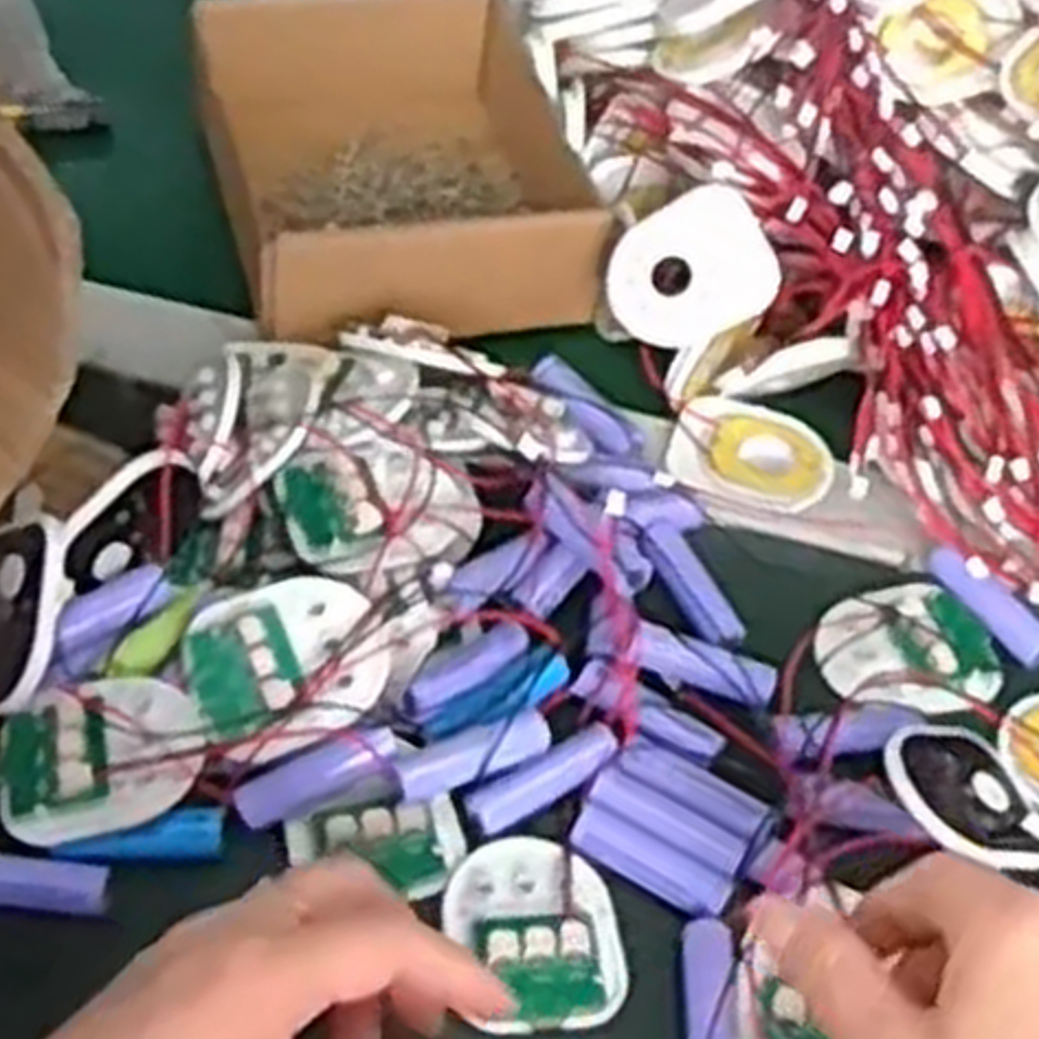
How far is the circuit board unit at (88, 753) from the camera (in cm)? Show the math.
Opposite edges: (0, 760), (204, 760)
True size ~ 6.1 cm
Size in pixels = 204 - 0 = 204 px
Focal length ~ 1740 px
Depth = focal length * true size / size in pixels = 1740 * 6.1 / 204 = 52.0 cm
